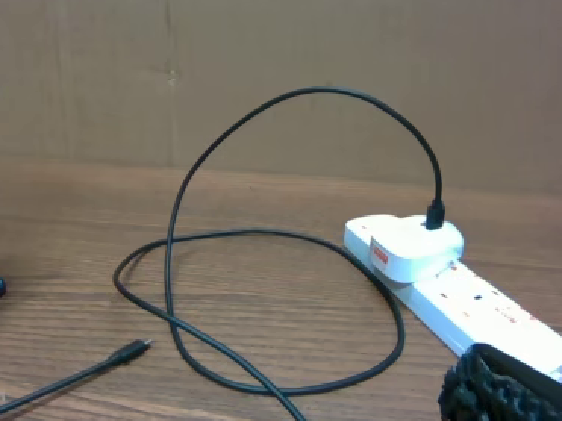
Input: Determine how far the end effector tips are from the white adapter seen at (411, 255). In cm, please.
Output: Something like 30.9 cm.
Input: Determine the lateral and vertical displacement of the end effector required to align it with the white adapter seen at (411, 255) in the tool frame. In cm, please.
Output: The gripper should go 14.0 cm right and 12.8 cm down.
